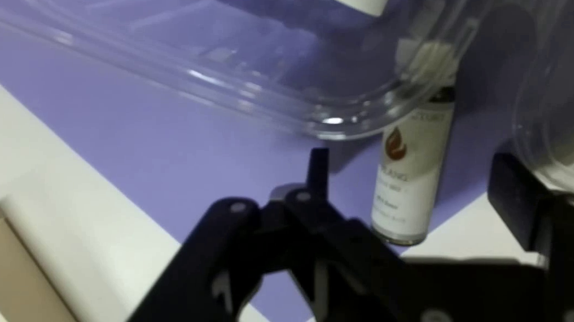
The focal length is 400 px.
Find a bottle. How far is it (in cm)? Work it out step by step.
Position in the image: (409, 176)
Endpoints: (395, 244), (422, 104)
Span in pixels = √((422 − 395)² + (244 − 104)²) = 143 px
True span ≈ 5.9 cm
Distance = focal length × true span / span in pixels = 400 × 5.9 / 143 = 16.5 cm
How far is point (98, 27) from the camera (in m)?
0.172
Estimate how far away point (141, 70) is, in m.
0.176
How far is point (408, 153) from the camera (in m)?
0.157
